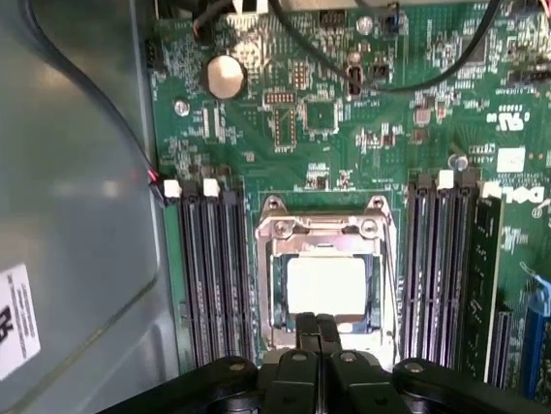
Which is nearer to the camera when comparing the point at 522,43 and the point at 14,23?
the point at 14,23

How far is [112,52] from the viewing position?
0.564 ft

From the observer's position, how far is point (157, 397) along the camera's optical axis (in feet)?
0.282

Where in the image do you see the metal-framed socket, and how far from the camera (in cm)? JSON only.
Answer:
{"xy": [274, 232], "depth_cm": 20.5}

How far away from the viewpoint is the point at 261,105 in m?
0.199

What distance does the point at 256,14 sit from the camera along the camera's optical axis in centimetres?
19.1

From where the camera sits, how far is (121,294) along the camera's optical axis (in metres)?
0.176

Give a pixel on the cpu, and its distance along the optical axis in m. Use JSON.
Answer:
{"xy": [327, 284], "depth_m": 0.205}

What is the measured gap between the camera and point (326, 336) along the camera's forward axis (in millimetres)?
131

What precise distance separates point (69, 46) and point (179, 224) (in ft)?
0.331

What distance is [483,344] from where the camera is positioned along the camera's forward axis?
0.598 ft

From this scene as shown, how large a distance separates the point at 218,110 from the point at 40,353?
134 mm

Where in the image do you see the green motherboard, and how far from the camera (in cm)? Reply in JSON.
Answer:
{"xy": [296, 125], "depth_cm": 19.9}

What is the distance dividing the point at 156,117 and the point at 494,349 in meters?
0.222

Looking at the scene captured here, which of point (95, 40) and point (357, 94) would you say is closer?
point (95, 40)

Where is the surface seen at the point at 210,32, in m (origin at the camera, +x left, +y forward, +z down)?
(0.033, 0.194, -0.088)

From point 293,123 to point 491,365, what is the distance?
0.560 feet

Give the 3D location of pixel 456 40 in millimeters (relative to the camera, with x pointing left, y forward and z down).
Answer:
(-87, 182, -81)

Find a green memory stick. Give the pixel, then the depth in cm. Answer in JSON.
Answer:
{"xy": [482, 269], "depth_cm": 18.2}

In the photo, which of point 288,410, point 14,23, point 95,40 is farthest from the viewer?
point 95,40

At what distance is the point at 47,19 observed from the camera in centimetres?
13.0
